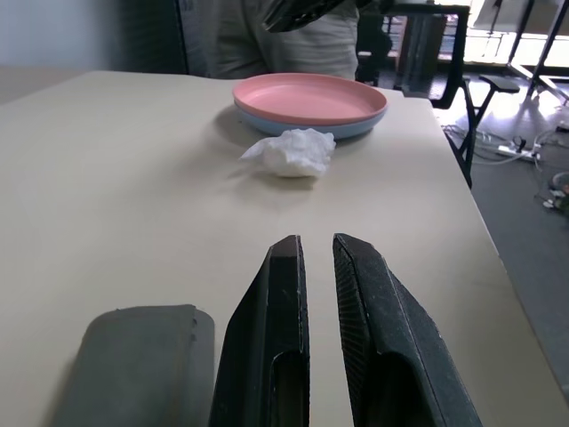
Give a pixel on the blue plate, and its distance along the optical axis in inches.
column 342, row 128, 14.5 in

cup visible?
Nope.

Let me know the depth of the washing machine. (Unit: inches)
Not in the image.

